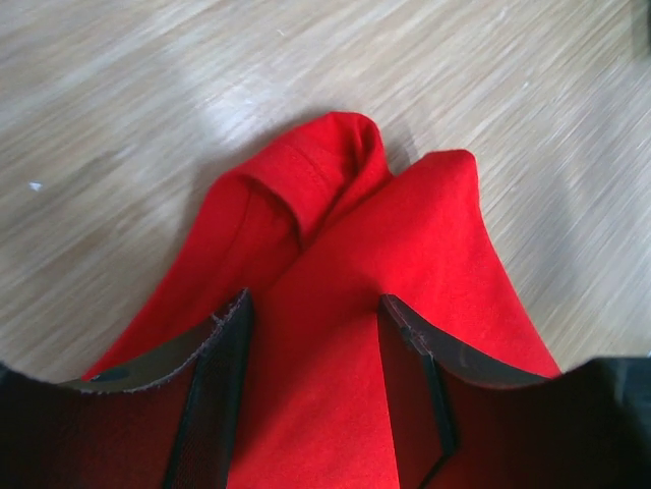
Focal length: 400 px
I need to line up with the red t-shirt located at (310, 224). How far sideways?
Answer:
left 0.2 centimeters
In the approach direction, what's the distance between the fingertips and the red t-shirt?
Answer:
1.9 centimeters
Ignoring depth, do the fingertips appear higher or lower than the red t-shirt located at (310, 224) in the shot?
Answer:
lower
